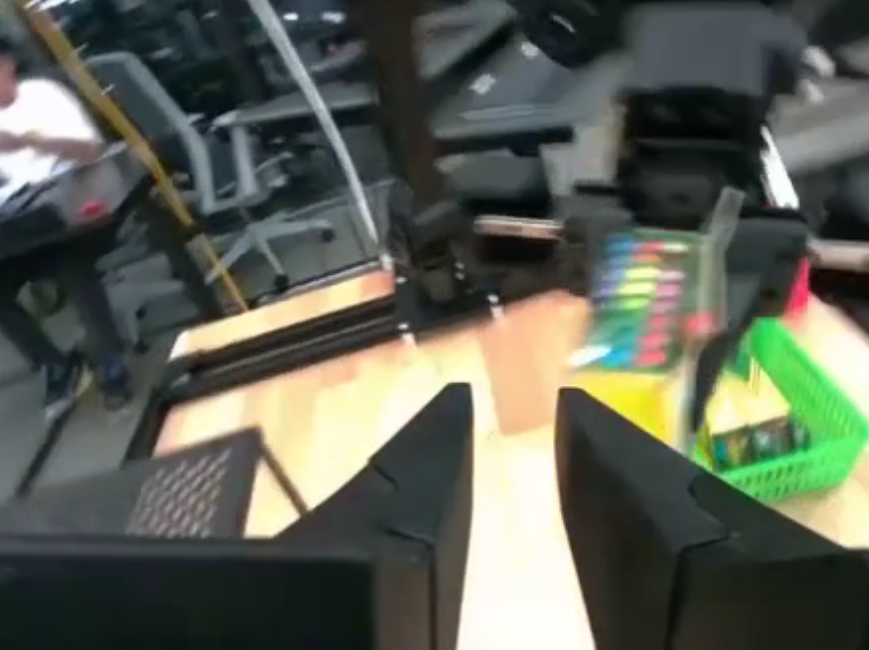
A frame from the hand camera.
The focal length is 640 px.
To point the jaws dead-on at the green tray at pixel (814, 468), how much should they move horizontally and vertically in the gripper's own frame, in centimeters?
Shift 25.0 cm to the right and 21.3 cm down.
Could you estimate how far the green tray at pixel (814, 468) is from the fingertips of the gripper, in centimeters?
43.9 cm away.
